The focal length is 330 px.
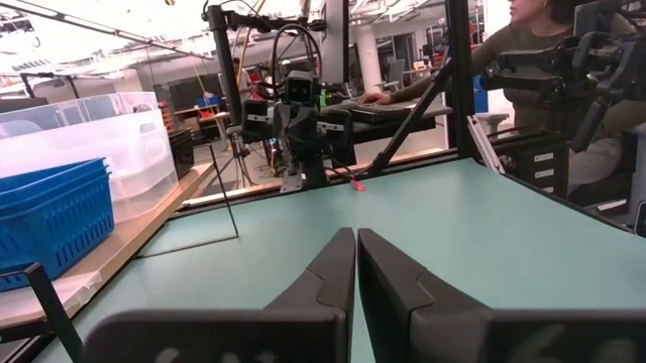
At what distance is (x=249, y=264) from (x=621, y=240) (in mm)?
399

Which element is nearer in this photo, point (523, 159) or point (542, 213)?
point (542, 213)

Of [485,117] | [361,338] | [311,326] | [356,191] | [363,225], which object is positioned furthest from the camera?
[485,117]

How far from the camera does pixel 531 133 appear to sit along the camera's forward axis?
75.3 cm

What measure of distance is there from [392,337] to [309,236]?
382mm

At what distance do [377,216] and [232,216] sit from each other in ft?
0.82

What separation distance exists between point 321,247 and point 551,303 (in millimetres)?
245

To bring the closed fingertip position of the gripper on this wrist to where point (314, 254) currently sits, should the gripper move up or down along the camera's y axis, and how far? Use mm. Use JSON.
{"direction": "down", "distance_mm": 68}

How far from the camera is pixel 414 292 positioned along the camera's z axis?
64 mm

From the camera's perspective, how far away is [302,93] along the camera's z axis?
53.3cm

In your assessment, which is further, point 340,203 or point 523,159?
point 523,159

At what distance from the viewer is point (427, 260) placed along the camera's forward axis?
0.35 m

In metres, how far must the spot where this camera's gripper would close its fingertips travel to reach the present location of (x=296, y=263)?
0.30

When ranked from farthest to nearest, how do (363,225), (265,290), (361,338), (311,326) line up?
(363,225)
(265,290)
(361,338)
(311,326)

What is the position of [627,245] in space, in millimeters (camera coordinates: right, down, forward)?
(285, 58, 307)

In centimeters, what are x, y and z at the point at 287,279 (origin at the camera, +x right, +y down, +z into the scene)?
(-4.4, 10.8, 37.2)

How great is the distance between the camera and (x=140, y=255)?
1.631ft

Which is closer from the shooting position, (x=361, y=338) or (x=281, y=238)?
(x=361, y=338)

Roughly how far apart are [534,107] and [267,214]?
25.19 inches

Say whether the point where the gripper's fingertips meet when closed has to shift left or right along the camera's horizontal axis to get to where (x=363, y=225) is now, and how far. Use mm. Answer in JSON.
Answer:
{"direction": "right", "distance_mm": 41}

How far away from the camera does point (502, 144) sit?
743mm

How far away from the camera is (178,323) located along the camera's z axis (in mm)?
36

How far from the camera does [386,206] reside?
1.563 feet

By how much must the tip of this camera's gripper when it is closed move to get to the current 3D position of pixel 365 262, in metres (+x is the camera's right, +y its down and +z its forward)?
(0.001, 0.002, -0.022)

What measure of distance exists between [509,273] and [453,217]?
0.12 m

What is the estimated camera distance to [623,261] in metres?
0.29

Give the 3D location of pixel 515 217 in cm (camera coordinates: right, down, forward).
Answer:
(22.4, 3.9, 38.5)
